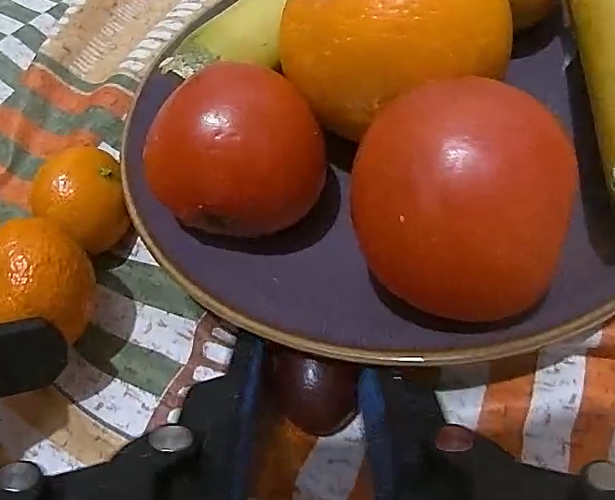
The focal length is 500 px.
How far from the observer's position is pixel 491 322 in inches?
3.90

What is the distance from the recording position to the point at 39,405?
0.121m

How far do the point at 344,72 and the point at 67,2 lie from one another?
224mm

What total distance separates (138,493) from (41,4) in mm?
311

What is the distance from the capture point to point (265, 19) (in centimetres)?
14.8

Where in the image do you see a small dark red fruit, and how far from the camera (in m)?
(315, 388), 0.107 m

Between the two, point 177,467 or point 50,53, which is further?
point 50,53

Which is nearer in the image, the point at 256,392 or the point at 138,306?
the point at 256,392

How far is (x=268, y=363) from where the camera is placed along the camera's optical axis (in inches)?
4.48

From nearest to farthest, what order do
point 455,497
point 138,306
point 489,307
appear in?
point 455,497, point 489,307, point 138,306

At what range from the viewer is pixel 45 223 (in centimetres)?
11.8

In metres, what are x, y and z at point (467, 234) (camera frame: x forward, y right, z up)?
(0.086, 0.028, 0.003)

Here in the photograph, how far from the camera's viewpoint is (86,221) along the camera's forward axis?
0.443ft

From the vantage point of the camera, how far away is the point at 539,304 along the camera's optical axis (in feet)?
0.324

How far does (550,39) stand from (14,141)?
8.67 inches

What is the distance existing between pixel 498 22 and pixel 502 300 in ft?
0.230

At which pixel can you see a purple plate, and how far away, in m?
(285, 292), 0.119 m

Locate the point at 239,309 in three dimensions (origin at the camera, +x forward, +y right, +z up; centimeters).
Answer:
(11.3, -1.5, -1.3)

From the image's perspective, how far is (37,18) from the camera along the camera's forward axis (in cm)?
24.1
